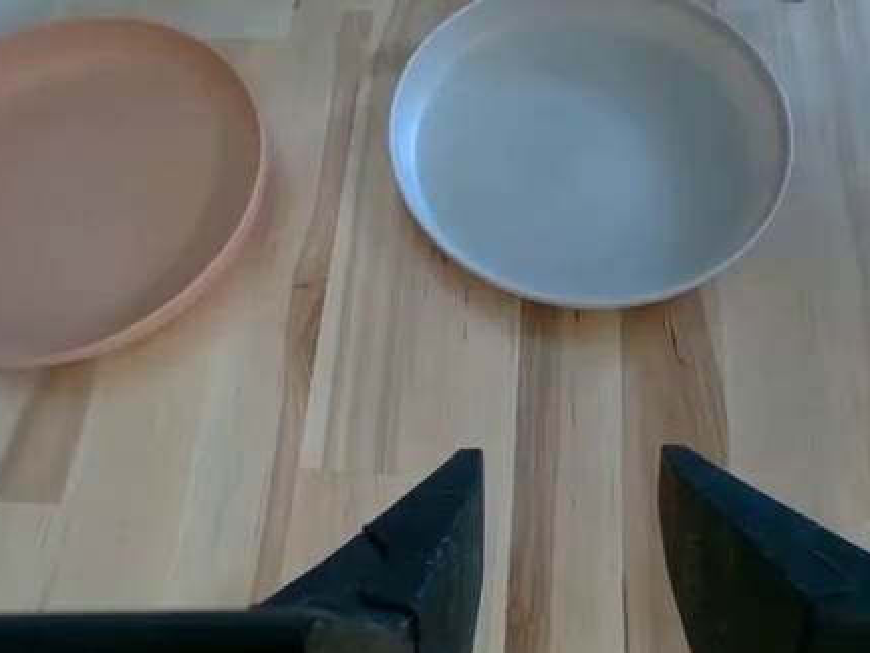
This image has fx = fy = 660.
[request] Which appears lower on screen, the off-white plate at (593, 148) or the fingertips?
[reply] The fingertips
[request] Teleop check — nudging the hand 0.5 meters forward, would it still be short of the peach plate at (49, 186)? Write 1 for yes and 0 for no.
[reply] 0
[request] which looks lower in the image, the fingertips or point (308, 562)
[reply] Point (308, 562)
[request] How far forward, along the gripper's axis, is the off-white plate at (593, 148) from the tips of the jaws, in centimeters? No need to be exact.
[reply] Approximately 24 centimeters
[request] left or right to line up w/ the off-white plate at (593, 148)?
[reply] Right
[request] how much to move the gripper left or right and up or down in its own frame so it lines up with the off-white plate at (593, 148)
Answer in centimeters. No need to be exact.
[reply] Right: 3 centimeters; up: 4 centimeters
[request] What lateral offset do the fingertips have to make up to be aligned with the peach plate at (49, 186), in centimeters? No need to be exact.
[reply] Left: 24 centimeters
